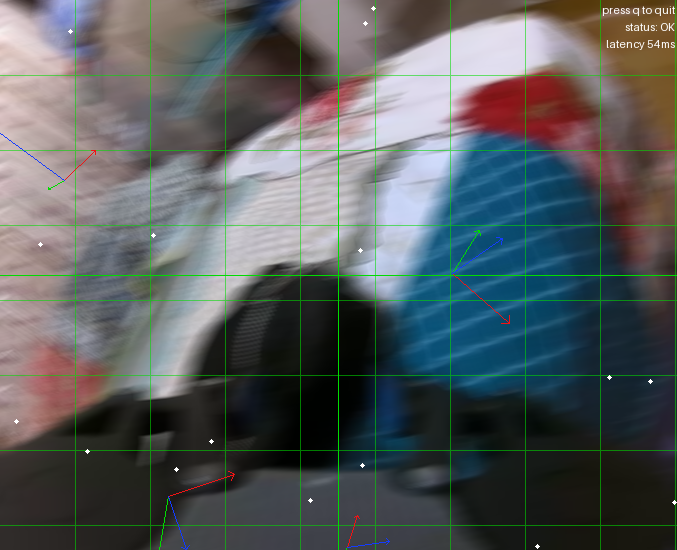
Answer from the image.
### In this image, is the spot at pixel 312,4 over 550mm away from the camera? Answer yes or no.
No.

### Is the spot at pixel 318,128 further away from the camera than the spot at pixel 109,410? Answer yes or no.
Yes.

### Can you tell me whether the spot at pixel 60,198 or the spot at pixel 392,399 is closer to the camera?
The spot at pixel 392,399.

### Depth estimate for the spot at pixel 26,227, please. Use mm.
955mm.

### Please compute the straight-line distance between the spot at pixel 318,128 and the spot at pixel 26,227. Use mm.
1206mm.

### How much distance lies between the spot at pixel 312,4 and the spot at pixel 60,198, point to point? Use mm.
1157mm.

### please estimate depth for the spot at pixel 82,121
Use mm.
1006mm.

